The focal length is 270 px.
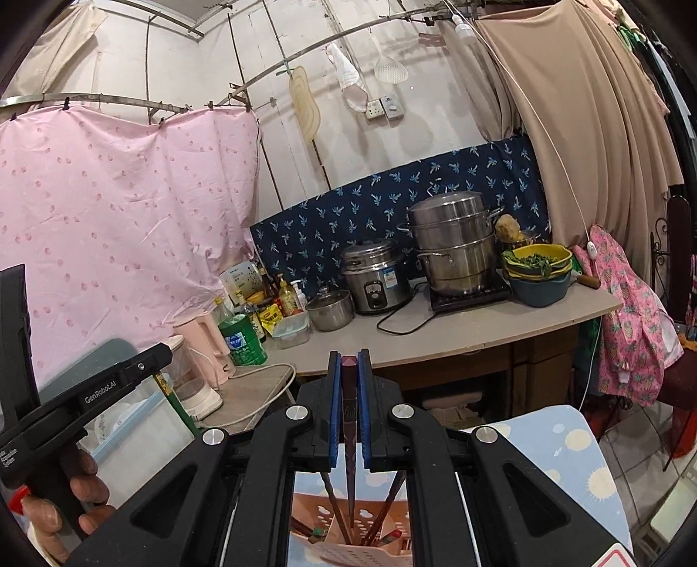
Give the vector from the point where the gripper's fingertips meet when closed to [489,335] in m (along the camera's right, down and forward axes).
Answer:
(0.379, 0.077, 0.531)

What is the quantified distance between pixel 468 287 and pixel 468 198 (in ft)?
0.94

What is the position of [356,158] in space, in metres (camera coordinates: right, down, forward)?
(0.031, -0.653, 1.194)

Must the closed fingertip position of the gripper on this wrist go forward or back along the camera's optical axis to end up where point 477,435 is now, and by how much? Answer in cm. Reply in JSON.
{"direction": "back", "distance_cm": 6.7}

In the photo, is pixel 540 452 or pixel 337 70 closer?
pixel 540 452

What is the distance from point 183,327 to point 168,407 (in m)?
0.34

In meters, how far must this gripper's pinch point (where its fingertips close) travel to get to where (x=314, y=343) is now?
0.86

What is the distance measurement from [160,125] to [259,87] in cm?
62.5

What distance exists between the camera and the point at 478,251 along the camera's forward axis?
2.574 ft

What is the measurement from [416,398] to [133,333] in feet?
3.76

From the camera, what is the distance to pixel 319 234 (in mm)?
1270

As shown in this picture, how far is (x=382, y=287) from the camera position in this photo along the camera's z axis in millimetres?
983

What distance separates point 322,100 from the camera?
111.6cm

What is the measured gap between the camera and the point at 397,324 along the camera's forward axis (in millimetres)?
904

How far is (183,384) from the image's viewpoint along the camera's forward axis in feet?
2.12

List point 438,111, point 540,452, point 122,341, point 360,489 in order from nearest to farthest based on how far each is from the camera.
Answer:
point 540,452, point 360,489, point 122,341, point 438,111

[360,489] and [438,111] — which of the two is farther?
[438,111]

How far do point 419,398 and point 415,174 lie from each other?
986 mm

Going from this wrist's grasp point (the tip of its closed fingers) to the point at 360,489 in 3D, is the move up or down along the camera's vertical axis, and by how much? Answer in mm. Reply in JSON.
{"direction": "down", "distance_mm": 310}

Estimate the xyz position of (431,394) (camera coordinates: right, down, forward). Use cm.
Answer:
(36.5, 45.5, 112.6)

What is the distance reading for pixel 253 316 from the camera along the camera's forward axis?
1.08 meters

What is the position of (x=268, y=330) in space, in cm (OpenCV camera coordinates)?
(-35.0, 15.9, 112.3)

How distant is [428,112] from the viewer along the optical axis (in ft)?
3.40

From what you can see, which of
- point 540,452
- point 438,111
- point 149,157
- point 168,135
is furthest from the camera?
point 438,111

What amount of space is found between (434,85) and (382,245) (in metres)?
0.88

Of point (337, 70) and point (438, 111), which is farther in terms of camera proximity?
point (438, 111)

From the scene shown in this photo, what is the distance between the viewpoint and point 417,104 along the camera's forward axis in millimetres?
1033
